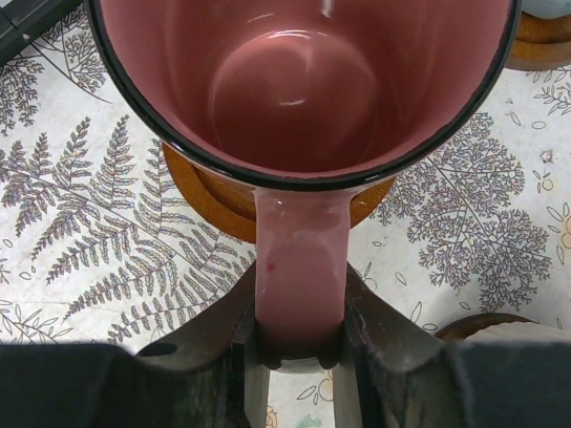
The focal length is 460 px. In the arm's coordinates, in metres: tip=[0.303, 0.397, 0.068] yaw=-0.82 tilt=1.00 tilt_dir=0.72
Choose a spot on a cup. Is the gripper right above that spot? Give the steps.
Cup: pixel (303, 65)
Spot straight below the gripper: (301, 265)
Offset right in the picture ≈ 0.000 m
Offset up in the picture ≈ 0.063 m
Picture right, in the arm's axes = (cos(yaw), sin(yaw)) = (cos(-0.82), sin(-0.82)) = (0.682, -0.731)
Picture up, in the arm's axes = (-sin(yaw), cos(yaw)) = (0.731, 0.682)
Move = offset right × picture right + offset up × picture up = 0.000 × (0.682, -0.731) + 0.063 × (0.731, 0.682) = (0.046, 0.043) m
Target = tip + move = (0.303, 0.397) + (0.046, 0.043) = (0.349, 0.440) m
Length of the move = √(0.046² + 0.043²) = 0.063 m
Lined up (within 0.02 m)? 0.063 ≥ 0.02, so no
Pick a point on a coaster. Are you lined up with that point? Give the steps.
Coaster: pixel (553, 41)
Spot straight below the gripper: (301, 265)
Offset right in the picture ≈ 0.122 m
Offset up in the picture ≈ 0.106 m
Picture right, in the arm's axes = (cos(yaw), sin(yaw)) = (cos(-0.82), sin(-0.82)) = (0.682, -0.731)
Picture up, in the arm's axes = (-sin(yaw), cos(yaw)) = (0.731, 0.682)
Move = offset right × picture right + offset up × picture up = 0.122 × (0.682, -0.731) + 0.106 × (0.731, 0.682) = (0.161, -0.017) m
Target = tip + move = (0.303, 0.397) + (0.161, -0.017) = (0.464, 0.380) m
Length of the move = √(0.161² + (-0.017)²) = 0.162 m
Lined up (within 0.02 m)? 0.162 ≥ 0.02, so no
